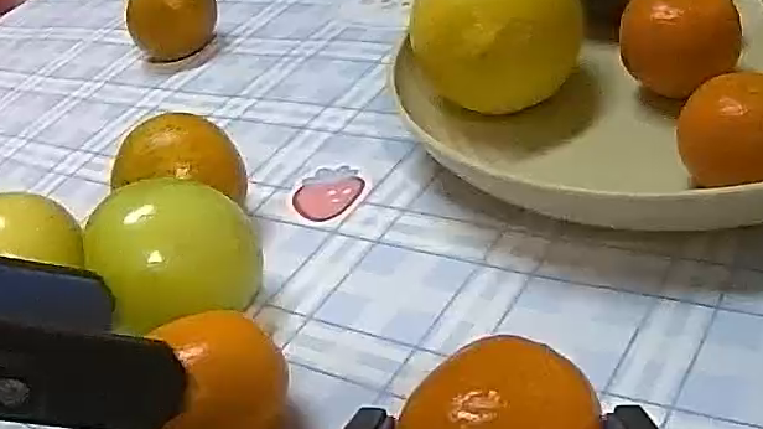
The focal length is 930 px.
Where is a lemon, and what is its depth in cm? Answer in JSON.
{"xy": [497, 16], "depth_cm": 27.6}
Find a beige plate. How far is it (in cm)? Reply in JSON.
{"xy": [593, 156], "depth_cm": 28.0}
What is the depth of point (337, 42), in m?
0.393
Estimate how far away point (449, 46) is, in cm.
28.0
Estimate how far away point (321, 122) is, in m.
0.336
